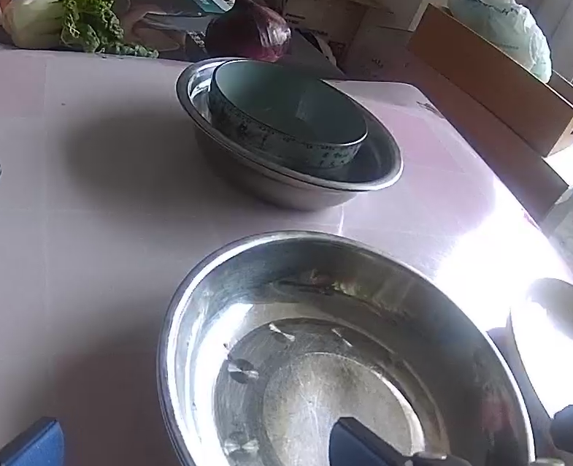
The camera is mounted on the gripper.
The red cabbage @ 250,31 or the steel basin @ 366,166: which one is farther away from the camera?
the red cabbage

Give an estimate of the distance between the steel basin @ 366,166 and the red cabbage @ 250,31.
roughly 291 mm

How far away from the viewer does point 198,4 sit?
roughly 811 mm

How far from point 26,126 is point 462,199?
roughly 386 mm

How much distance separates the camera from point 422,47?
roughly 1122 mm

